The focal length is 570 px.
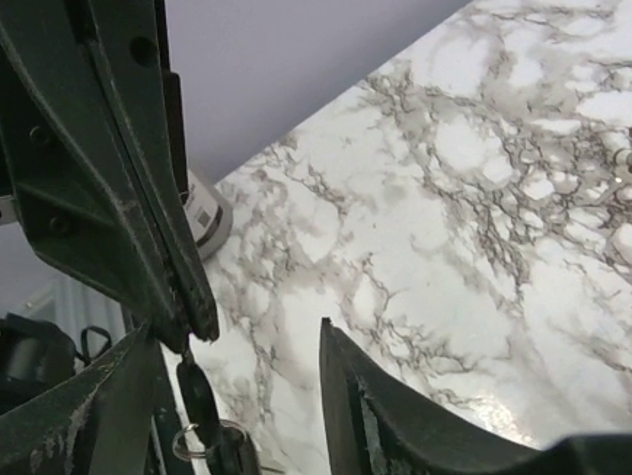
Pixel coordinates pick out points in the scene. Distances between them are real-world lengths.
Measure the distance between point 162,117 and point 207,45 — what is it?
0.53 metres

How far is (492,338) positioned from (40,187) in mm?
336

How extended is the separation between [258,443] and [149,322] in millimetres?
320

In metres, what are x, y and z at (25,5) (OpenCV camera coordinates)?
(-0.072, -0.058, 0.138)

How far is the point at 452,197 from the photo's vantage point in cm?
51.8

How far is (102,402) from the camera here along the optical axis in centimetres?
9.3

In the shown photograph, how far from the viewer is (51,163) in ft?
0.55

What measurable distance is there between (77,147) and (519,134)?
0.46 meters

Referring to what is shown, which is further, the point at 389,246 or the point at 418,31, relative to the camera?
the point at 418,31

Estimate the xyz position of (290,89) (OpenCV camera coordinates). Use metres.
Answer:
(-0.033, -0.181, 0.715)

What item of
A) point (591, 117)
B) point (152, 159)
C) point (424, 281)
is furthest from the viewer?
point (591, 117)

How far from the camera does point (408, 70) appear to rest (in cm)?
67.1

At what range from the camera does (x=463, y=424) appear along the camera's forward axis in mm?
86

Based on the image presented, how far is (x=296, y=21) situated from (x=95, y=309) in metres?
0.41

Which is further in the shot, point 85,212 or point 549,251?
point 549,251

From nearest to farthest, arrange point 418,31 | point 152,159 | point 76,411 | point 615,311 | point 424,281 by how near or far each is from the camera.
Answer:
point 76,411 → point 152,159 → point 615,311 → point 424,281 → point 418,31

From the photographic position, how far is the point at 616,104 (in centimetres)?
50.5

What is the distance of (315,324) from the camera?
492 millimetres

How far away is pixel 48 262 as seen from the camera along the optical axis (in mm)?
175

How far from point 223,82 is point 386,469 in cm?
65.3

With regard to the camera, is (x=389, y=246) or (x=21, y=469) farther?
(x=389, y=246)

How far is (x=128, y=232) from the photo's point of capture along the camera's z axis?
142 mm

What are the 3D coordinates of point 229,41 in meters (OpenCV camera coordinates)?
(-0.100, -0.222, 0.654)
